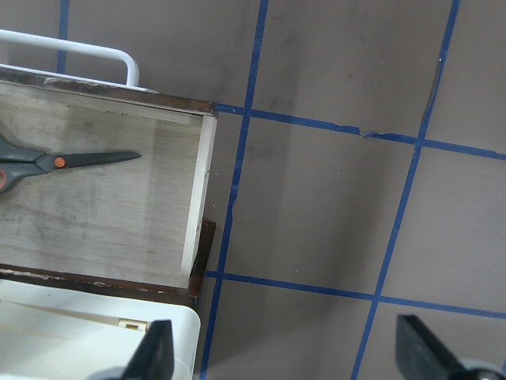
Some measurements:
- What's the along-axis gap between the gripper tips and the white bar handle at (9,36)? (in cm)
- About 18.0 cm.
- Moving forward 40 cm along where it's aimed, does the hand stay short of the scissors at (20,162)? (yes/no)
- No.
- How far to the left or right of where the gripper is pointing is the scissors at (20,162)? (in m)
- Should be 0.244 m left.
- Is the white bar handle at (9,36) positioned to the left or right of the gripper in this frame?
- I'm going with left.
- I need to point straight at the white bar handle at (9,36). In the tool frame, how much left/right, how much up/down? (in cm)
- It's 23.0 cm left and 18.0 cm up in the gripper's frame.
